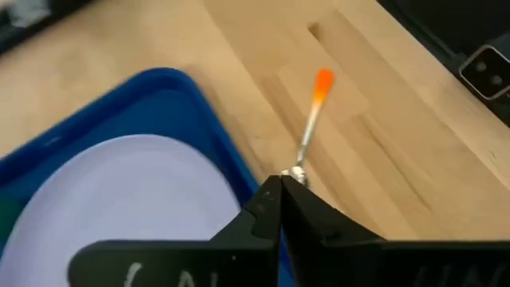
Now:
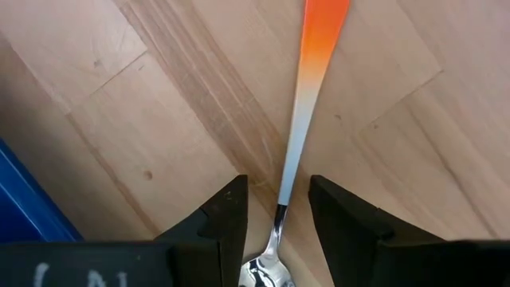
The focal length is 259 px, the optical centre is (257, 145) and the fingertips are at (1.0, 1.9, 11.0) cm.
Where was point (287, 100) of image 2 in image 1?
[309, 111]
